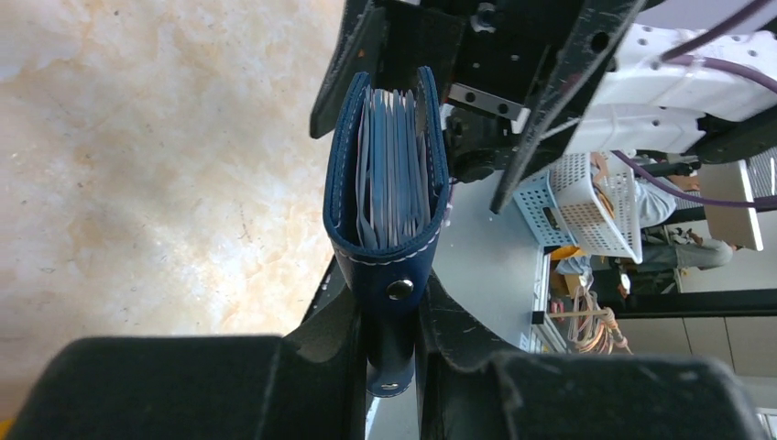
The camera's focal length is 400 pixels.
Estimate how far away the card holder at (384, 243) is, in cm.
8.5
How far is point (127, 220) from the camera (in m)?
0.262
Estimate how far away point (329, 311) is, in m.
0.097
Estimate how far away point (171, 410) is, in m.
0.031
